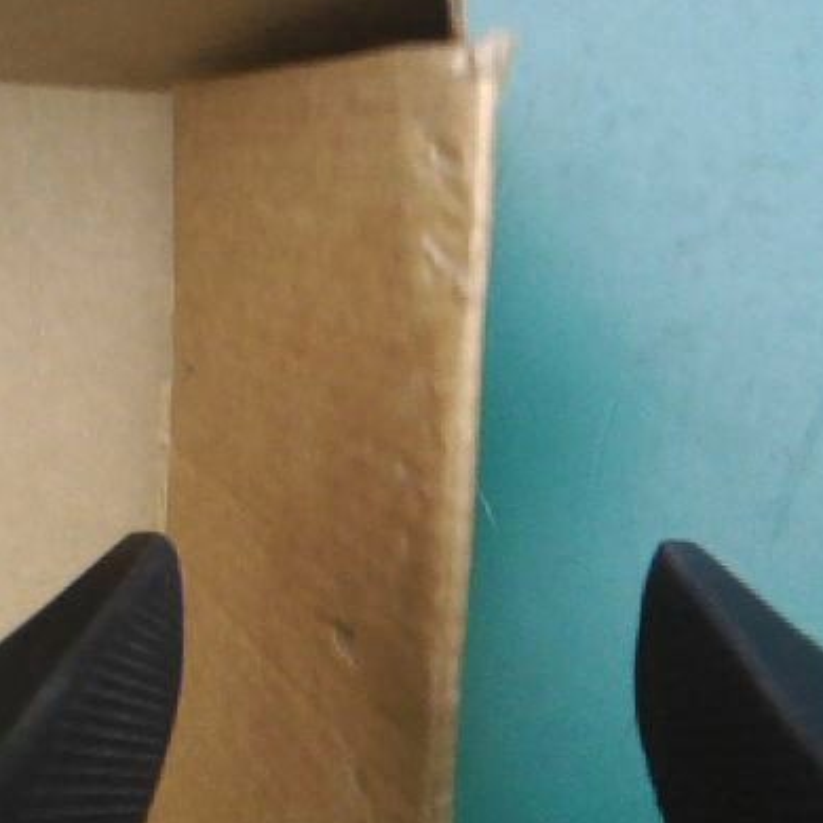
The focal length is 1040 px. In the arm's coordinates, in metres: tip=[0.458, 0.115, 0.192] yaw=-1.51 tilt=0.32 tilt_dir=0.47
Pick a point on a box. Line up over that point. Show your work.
Box: pixel (1, 366)
Going straight down, the gripper lands at: (465, 453)
Offset right in the image ≈ -0.102 m
Offset up in the image ≈ 0.017 m
Image right, in the arm's axes = (cos(yaw), sin(yaw)) = (cos(-1.51), sin(-1.51)) = (0.061, -0.998)
Image up, in the arm's axes = (-sin(yaw), cos(yaw)) = (0.998, 0.061)
Move = offset right × image right + offset up × image up = -0.102 × (0.061, -0.998) + 0.017 × (0.998, 0.061) = (0.011, 0.103) m
Goal = tip + move = (0.458, 0.115) + (0.011, 0.103) = (0.469, 0.218) m
Length of the move = √(0.011² + 0.103²) = 0.104 m
Lined up to begin with (within 0.02 m)? 0.104 ≥ 0.02, so no
